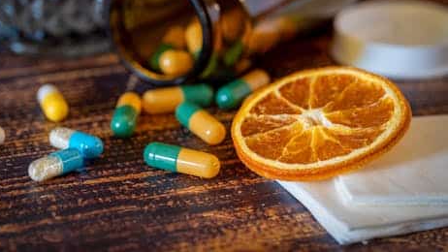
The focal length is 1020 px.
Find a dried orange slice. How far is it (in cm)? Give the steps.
Position in the image: (319, 123)
Endpoints: (234, 142), (408, 104)
Span in the image = sqrt((408 - 234)^2 + (142 - 104)^2) = 178 px
True span ≈ 4.7 cm
Distance = focal length * true span / span in the image = 1020 * 4.7 / 178 = 26.9 cm
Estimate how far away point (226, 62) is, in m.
0.305
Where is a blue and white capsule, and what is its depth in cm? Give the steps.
Position in the image: (55, 165)
Endpoints: (28, 173), (82, 156)
Span in the image = sqrt((82 - 28)^2 + (173 - 156)^2) = 57 px
True span ≈ 1.5 cm
Distance = focal length * true span / span in the image = 1020 * 1.5 / 57 = 26.8 cm
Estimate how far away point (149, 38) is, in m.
0.333
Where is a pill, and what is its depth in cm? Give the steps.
Position in the image: (181, 160)
Endpoints: (144, 151), (219, 168)
Span in the image = sqrt((219 - 144)^2 + (168 - 151)^2) = 77 px
True span ≈ 2.1 cm
Distance = focal length * true span / span in the image = 1020 * 2.1 / 77 = 27.8 cm
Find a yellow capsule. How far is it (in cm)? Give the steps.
Position in the image: (176, 98)
Endpoints: (143, 103), (212, 91)
Span in the image = sqrt((212 - 143)^2 + (103 - 91)^2) = 70 px
True span ≈ 2.1 cm
Distance = focal length * true span / span in the image = 1020 * 2.1 / 70 = 30.6 cm
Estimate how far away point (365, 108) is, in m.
0.271
